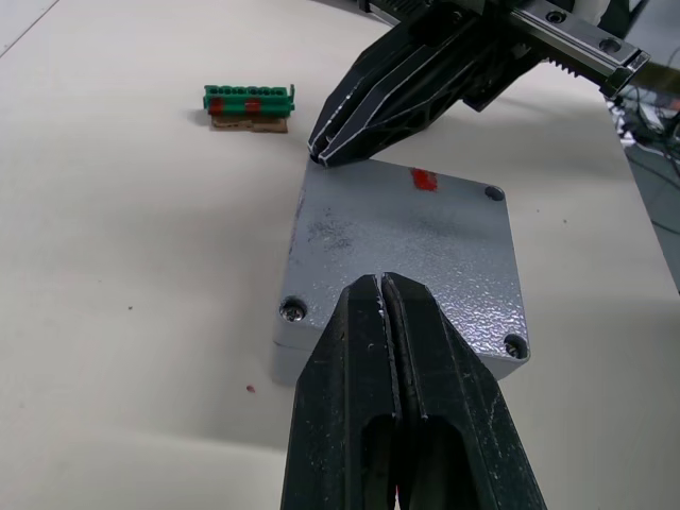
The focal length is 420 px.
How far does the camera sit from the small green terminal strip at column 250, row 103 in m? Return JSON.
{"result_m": 0.201}
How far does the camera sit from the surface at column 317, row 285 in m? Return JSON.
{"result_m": 0.120}
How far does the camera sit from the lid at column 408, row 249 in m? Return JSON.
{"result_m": 0.133}
